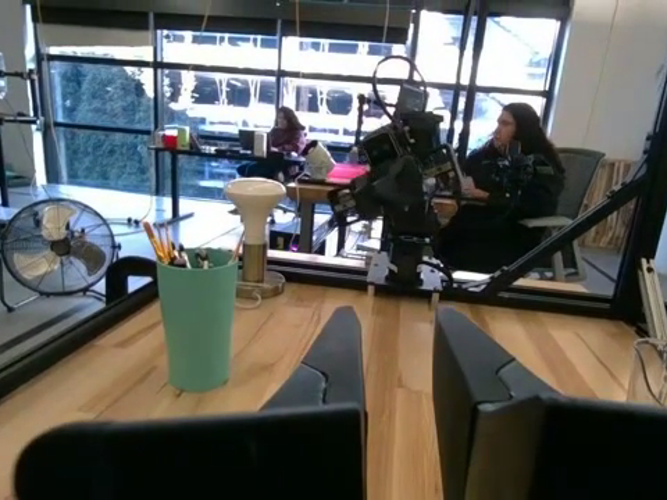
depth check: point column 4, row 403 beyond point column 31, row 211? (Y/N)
N.
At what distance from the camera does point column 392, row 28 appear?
428 cm.
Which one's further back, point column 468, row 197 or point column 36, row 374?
Point column 468, row 197.
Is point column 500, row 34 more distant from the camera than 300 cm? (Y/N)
Y.
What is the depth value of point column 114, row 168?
468 cm.
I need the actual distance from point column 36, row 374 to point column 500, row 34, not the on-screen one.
425 cm.
